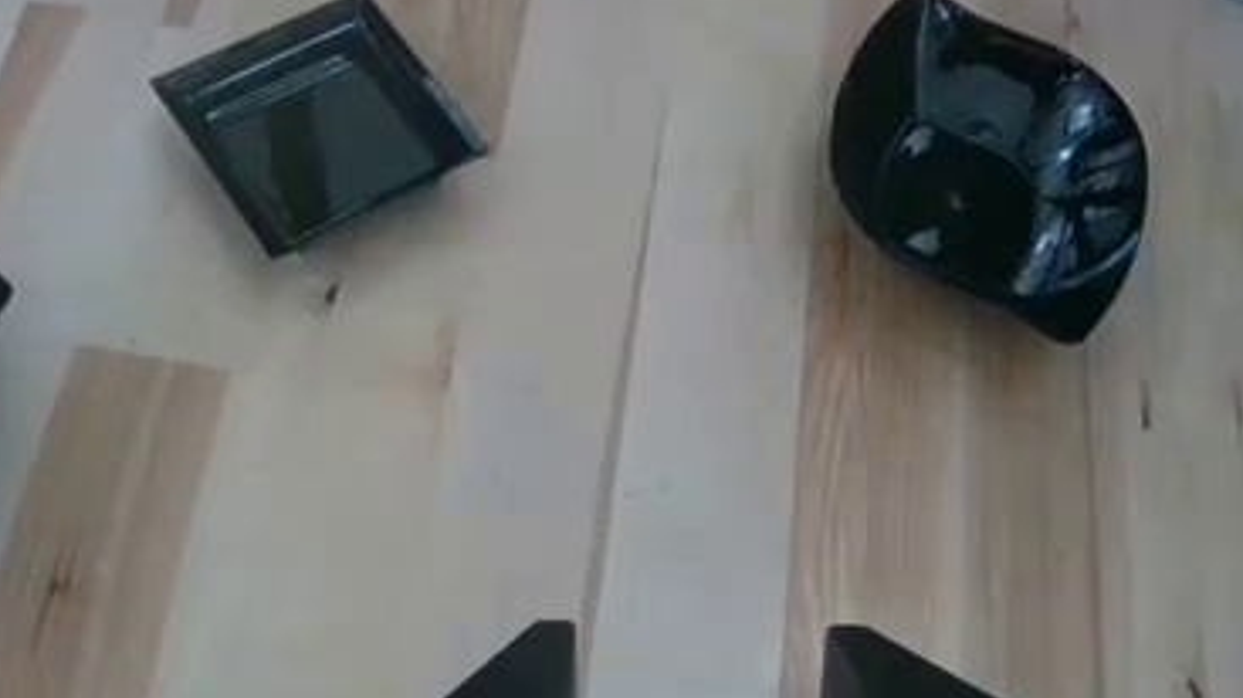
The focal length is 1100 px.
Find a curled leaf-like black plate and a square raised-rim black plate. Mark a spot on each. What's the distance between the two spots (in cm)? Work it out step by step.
Curled leaf-like black plate: at (983, 130), depth ≈ 29.6 cm
Square raised-rim black plate: at (320, 120), depth ≈ 28.5 cm
Gap in the image plane ≈ 17.6 cm
Depth gap = 29.6 - 28.5 = 1.1 cm
Total distance = sqrt(gap in the image plane^2 + depth gap^2) = sqrt(17.6^2 + 1.1^2) = 17.6 cm
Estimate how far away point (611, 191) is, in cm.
29.7
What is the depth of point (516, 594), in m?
0.253
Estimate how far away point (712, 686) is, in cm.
25.0
